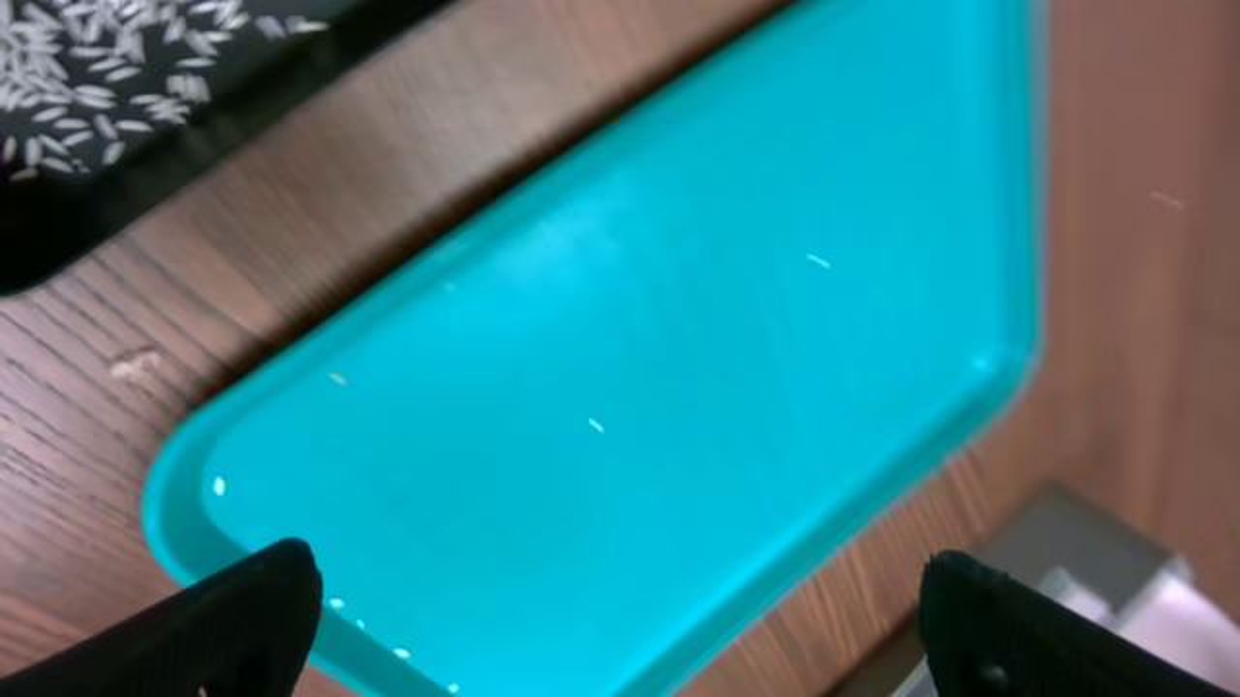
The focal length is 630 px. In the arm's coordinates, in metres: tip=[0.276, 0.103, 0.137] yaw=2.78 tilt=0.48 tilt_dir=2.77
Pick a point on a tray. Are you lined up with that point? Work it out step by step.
Tray: pixel (570, 446)
Where the gripper would land: (420, 275)
Error right in the picture ≈ 0.053 m
Error up in the picture ≈ -0.088 m
Picture right, in the arm's axes = (cos(yaw), sin(yaw)) = (cos(2.78), sin(2.78)) = (-0.935, 0.354)
Picture up, in the arm's axes = (-sin(yaw), cos(yaw)) = (-0.354, -0.935)
Move = error right × picture right + error up × picture up = 0.053 × (-0.935, 0.354) + (-0.088) × (-0.354, -0.935) = (-0.018, 0.101) m
New position = tip + move = (0.276, 0.103) + (-0.018, 0.101) = (0.258, 0.204) m
Length of the move = √((-0.018)² + 0.101²) = 0.103 m
Lined up (within 0.02 m)? 0.103 ≥ 0.02, so no
